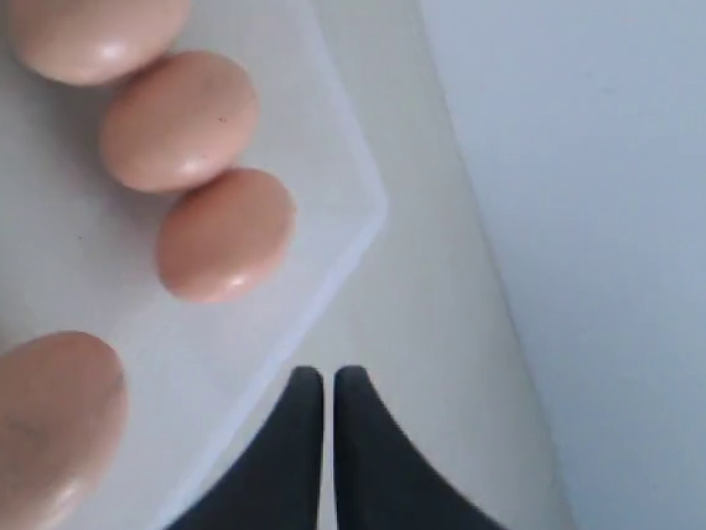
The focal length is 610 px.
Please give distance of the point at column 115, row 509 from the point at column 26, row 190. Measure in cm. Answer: That's roughly 11.1 cm.
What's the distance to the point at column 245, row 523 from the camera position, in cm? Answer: It's 6.9 cm away.
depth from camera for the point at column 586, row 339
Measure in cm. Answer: That's 48.6 cm.
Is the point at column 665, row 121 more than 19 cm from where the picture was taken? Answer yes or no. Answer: yes
